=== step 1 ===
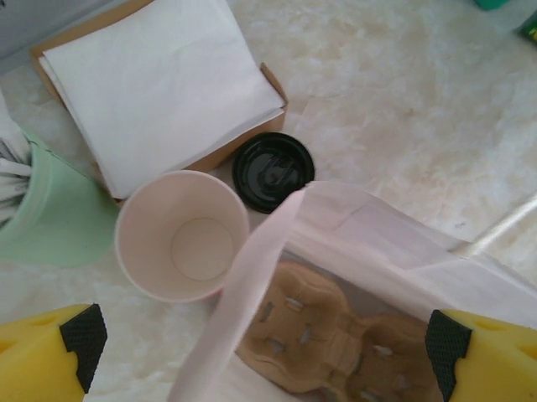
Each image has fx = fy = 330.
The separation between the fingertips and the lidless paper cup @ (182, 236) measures 9.4 in.
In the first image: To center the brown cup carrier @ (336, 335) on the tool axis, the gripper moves 2.7 in right and 7.3 in down.
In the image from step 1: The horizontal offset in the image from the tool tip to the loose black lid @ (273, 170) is 0.3 in right.
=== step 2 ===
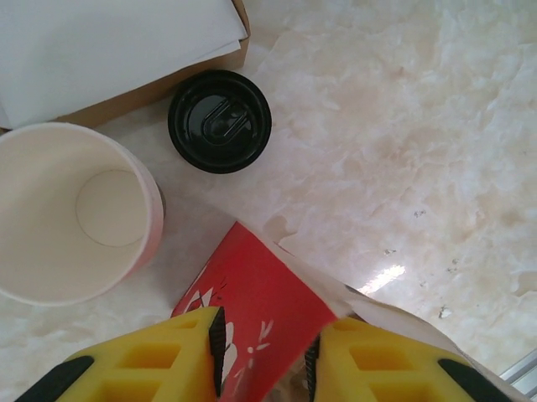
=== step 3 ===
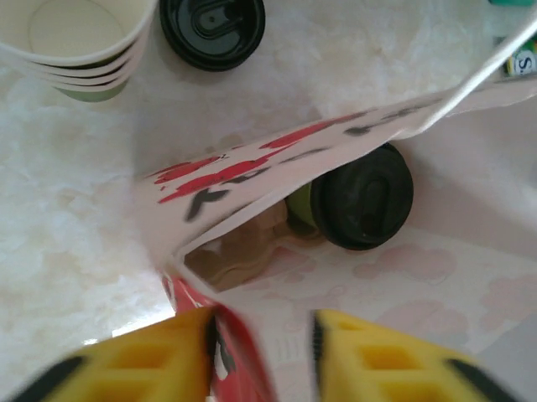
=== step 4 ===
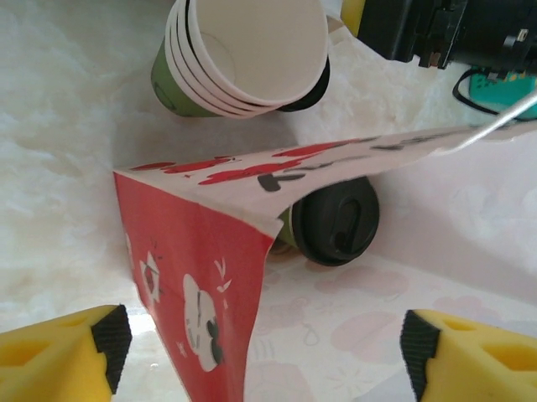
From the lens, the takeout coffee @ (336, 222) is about 10.4 in away.
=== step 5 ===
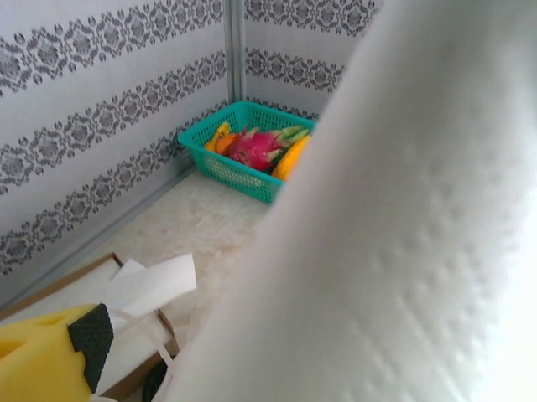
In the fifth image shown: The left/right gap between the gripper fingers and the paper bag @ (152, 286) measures 6.7 in left.
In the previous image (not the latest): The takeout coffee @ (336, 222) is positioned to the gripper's right.
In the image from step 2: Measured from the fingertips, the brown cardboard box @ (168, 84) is 9.5 in away.
